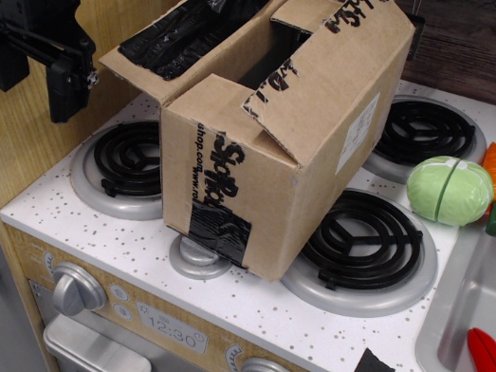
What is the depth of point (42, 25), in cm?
35.2
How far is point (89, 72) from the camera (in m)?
0.359
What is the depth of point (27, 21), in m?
0.343
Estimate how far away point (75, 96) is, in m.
0.391
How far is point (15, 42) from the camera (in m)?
0.374
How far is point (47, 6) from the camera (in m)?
0.348
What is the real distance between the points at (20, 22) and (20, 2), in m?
0.015
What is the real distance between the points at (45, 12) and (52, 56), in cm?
2.7
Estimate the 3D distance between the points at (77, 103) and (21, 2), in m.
0.079
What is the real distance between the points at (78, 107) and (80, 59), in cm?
5.4
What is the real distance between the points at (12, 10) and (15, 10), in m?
0.003
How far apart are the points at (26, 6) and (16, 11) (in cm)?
1.1
